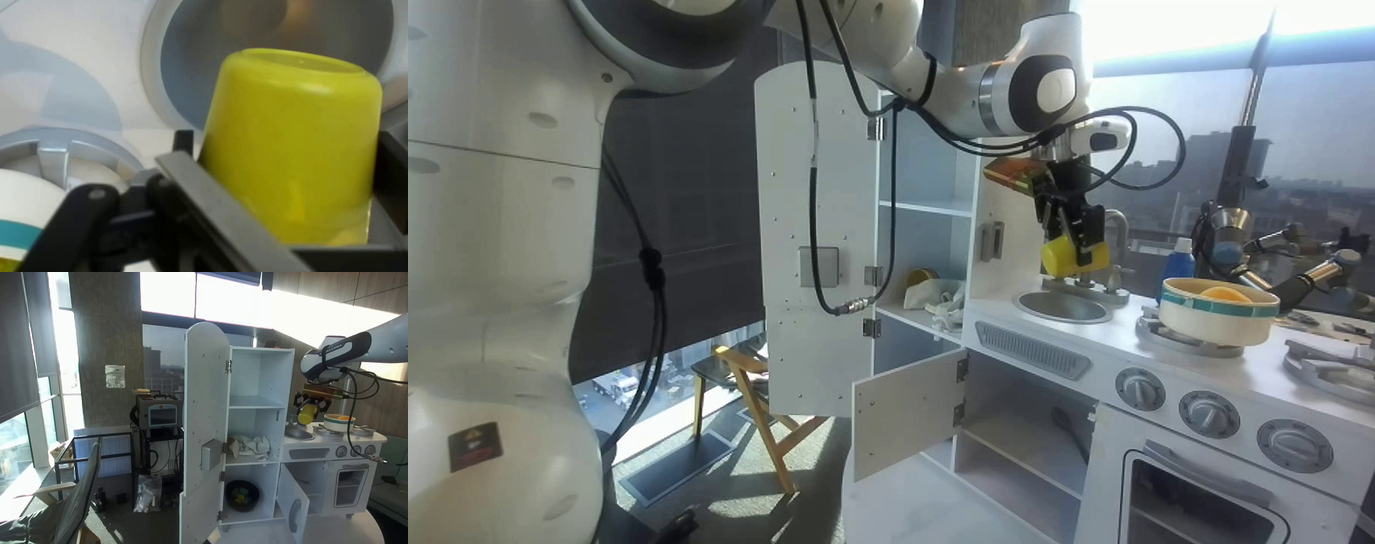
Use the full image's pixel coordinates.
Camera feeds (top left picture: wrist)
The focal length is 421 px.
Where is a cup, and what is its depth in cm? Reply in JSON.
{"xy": [294, 137], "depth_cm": 11.9}
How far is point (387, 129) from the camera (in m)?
0.283
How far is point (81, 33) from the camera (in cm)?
22.5
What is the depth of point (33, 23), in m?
0.217
